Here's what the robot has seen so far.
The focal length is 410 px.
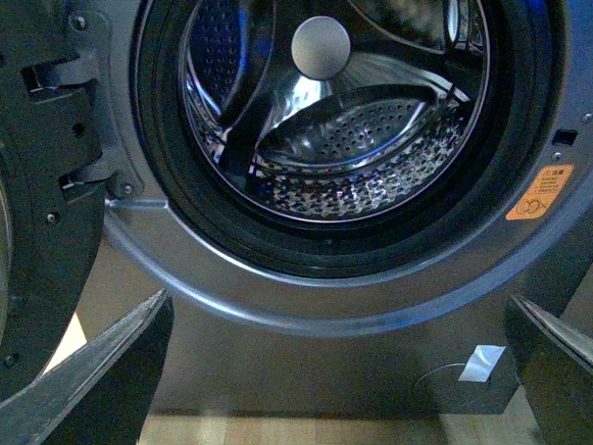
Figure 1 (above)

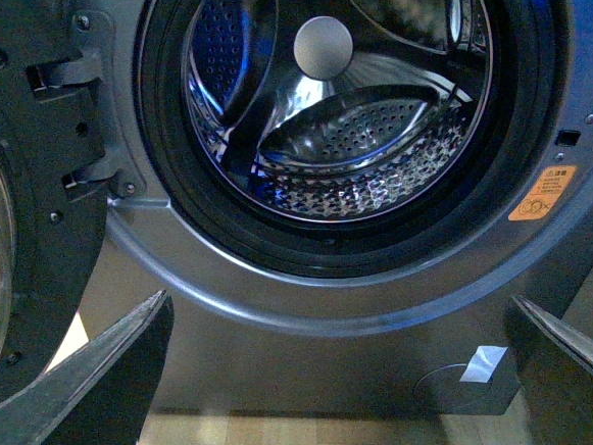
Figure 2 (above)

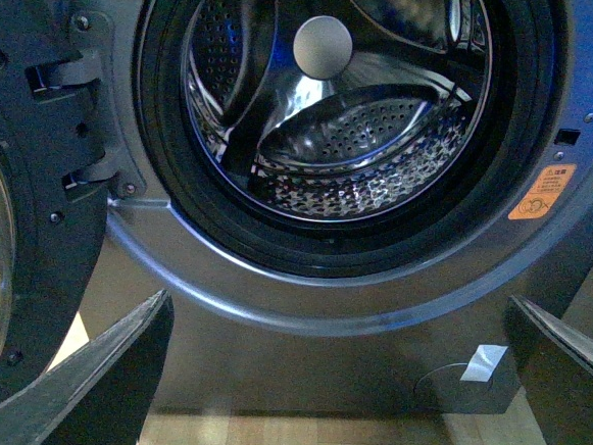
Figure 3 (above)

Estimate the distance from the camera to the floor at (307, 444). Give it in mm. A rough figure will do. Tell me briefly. That's 601mm.
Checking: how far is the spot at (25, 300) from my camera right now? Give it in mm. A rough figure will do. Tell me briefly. About 310mm.
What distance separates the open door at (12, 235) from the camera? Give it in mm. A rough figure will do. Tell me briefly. It's 287mm away.
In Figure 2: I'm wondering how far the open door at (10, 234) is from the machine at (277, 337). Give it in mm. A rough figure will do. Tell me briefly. About 328mm, straight-line.
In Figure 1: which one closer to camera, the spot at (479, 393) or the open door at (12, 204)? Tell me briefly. Going with the open door at (12, 204).
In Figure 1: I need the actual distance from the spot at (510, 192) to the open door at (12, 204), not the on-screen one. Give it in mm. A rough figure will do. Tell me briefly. Close to 434mm.
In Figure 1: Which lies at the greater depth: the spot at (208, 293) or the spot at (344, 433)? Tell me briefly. I think the spot at (344, 433).
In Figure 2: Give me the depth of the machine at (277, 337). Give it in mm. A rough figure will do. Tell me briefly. 523mm, roughly.
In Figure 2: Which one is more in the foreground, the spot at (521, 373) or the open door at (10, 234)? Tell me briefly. The spot at (521, 373) is nearer.
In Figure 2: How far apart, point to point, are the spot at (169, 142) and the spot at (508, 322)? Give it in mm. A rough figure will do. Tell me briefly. Estimated: 352mm.
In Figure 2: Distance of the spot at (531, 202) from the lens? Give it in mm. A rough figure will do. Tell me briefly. Estimated at 409mm.
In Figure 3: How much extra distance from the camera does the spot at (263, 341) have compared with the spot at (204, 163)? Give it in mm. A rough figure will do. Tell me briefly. Just about 77mm.
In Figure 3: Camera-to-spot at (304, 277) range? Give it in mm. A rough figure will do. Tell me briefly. Estimated at 486mm.
